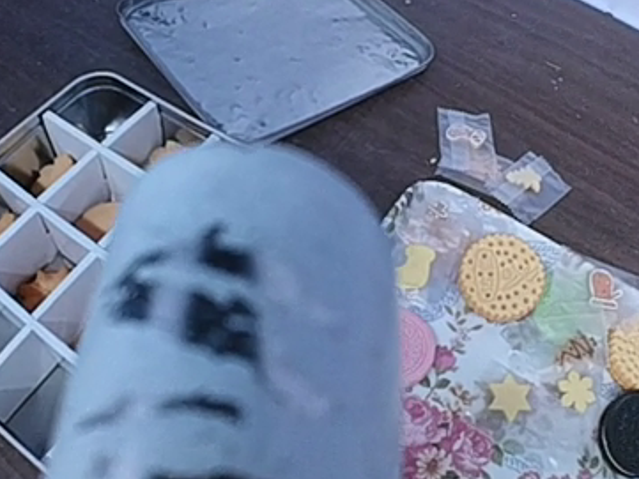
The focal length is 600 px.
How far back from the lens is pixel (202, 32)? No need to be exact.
43 cm
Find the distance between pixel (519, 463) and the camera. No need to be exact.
27 cm
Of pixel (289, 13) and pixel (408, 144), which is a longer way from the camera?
Pixel (289, 13)
